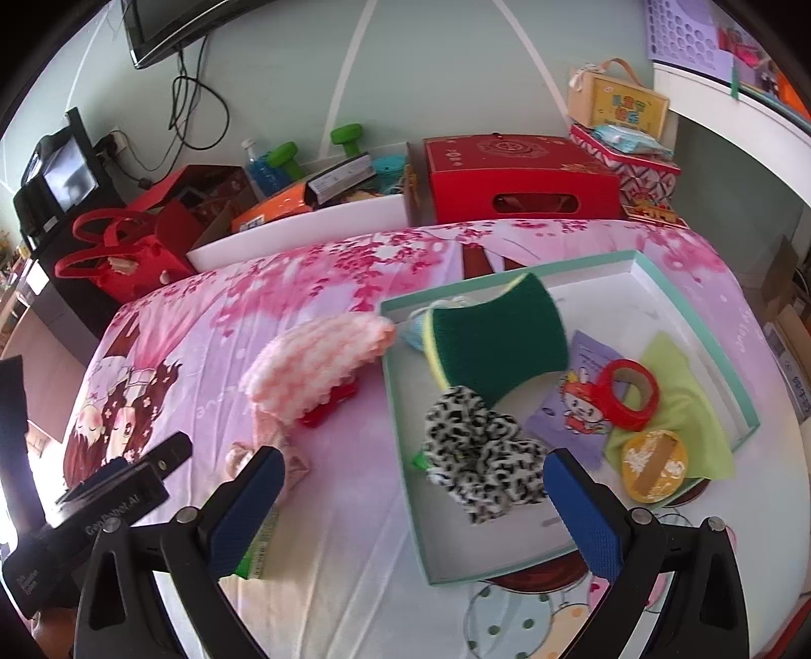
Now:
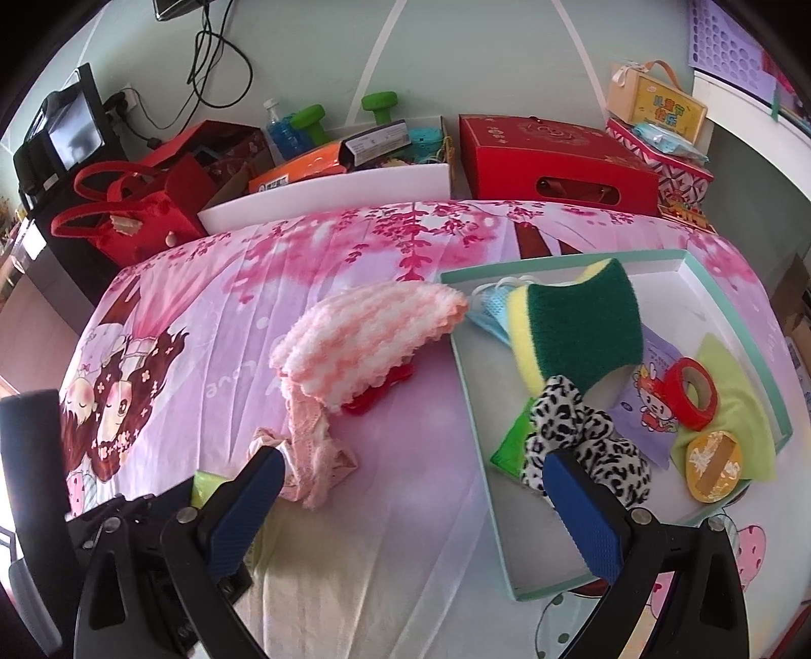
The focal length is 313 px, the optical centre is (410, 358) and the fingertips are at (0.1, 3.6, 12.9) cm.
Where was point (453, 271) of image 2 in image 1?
[393, 299]
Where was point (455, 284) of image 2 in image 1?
[393, 311]
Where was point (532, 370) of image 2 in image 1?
[442, 383]
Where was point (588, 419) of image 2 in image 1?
[490, 423]
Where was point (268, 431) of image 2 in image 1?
[240, 444]
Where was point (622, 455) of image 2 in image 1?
[514, 453]
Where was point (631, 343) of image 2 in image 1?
[550, 351]
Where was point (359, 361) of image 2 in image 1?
[305, 383]
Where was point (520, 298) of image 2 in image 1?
[427, 322]
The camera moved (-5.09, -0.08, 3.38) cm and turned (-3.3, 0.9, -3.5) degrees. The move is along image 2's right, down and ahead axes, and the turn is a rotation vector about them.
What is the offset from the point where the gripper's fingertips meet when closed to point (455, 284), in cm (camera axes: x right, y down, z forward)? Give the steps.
In image 1: (393, 311)
Lens distortion: small
With the camera's turn undone = (393, 311) rotated by (3.3, -0.9, 3.5) degrees = (391, 291)
Shift in x = 391 - 455 = -64 px
Pixels from centre = 391 - 410 = -19 px
Depth = (focal length * move right - pixels from centre * move ahead) / shift = (313 * (-5.09) - (-19) * 3.38) / (-64) = (-1593.17 - (-64.22)) / (-64) = -1528.95 / (-64) = 23.9 cm
Right of the camera ≈ 3.5 cm
Down from the camera ≈ -5.8 cm
Offset = (right, down, depth) - fingertips = (3.5, -5.8, 23.9) - (0.1, 3.6, 12.9) = (3.4, -9.4, 11.0) cm
If I closed now, would that point be between the fingertips? no
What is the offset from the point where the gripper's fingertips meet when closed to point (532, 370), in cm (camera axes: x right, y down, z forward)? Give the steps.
In image 1: (442, 383)
Lens distortion: too large to triangulate
Depth ≈ 16.8 cm
Right of the camera ≈ 6.9 cm
Down from the camera ≈ 0.7 cm
Offset = (right, down, depth) - fingertips = (6.9, 0.7, 16.8) - (0.1, 3.6, 12.9) = (6.8, -2.9, 3.9) cm
If I closed now, would that point be between the fingertips? no
